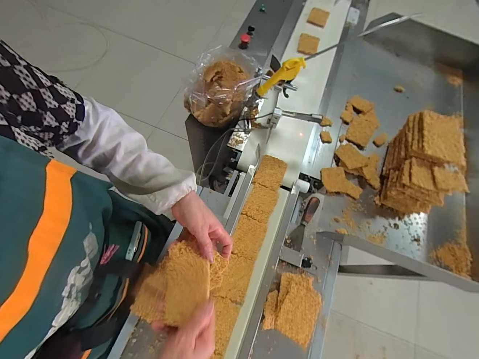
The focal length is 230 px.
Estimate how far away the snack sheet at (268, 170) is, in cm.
60.8
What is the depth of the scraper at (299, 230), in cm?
57.0
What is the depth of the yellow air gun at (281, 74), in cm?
58.1
